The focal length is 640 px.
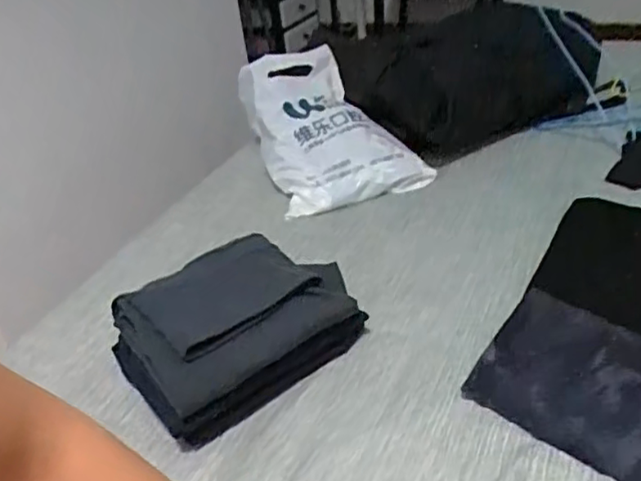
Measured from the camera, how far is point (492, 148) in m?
1.028

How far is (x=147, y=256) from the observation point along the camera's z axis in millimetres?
1016

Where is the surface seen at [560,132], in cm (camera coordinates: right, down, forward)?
(38.0, -17.1, 101.9)

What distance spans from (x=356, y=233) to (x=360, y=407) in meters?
0.311

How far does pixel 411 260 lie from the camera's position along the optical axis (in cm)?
83.1

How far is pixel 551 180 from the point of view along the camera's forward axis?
95.6 cm

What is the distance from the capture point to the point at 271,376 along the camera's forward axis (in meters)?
0.623

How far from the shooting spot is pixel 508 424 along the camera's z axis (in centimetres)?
57.7

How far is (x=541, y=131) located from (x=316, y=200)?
1.290 ft

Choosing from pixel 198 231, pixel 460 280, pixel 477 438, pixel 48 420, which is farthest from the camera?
pixel 198 231

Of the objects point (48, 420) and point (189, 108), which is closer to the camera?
point (48, 420)

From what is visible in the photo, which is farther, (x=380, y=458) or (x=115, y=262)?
(x=115, y=262)

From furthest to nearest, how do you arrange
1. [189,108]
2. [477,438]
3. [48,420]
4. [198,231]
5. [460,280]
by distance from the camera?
[189,108] → [198,231] → [460,280] → [477,438] → [48,420]

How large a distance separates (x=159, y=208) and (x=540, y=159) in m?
0.595

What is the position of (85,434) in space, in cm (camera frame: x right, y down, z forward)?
(-12.7, 10.5, 34.9)

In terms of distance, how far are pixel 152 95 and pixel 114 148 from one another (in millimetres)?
127

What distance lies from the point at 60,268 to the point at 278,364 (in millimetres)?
573

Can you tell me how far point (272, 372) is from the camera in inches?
24.51

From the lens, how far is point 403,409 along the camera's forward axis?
608 mm

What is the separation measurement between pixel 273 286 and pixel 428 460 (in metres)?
0.222

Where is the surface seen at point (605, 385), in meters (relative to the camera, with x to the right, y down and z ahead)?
(0.248, 0.126, 0.560)

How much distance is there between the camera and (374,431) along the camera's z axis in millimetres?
594

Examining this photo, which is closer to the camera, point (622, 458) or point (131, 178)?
point (622, 458)
